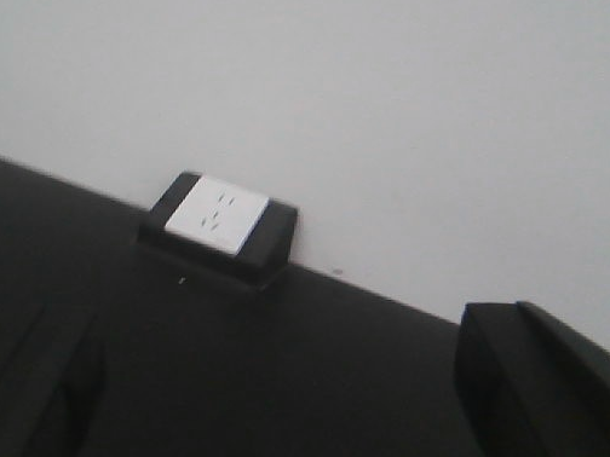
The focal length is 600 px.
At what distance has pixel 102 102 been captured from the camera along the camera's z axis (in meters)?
0.71

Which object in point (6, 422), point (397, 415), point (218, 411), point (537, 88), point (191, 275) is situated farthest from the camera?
point (191, 275)

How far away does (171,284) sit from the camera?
1.896ft

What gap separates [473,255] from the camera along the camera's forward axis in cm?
61.8

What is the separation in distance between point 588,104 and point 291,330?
339mm

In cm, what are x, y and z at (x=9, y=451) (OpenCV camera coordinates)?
(-5.4, 4.1, 11.1)

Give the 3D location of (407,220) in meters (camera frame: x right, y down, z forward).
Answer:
(0.107, -0.009, 0.631)

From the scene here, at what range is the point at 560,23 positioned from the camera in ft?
1.76

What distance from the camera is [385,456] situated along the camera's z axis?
43.2cm

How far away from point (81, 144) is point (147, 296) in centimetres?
28.7

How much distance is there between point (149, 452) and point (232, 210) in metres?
0.31

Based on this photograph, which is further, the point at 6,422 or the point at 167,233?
the point at 167,233

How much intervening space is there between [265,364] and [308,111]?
0.27m

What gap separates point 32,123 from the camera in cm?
75.2

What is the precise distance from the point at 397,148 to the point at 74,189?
0.41 metres

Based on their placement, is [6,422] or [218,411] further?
[218,411]

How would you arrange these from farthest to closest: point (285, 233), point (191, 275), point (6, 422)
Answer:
point (285, 233) → point (191, 275) → point (6, 422)

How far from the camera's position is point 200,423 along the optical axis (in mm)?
416

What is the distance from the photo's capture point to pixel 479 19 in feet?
1.82

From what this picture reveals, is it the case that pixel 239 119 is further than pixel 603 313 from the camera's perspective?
Yes

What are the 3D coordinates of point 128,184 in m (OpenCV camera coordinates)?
(-0.218, -0.055, 0.730)

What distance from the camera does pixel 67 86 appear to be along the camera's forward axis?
0.72 m

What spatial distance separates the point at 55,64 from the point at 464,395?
2.352 ft
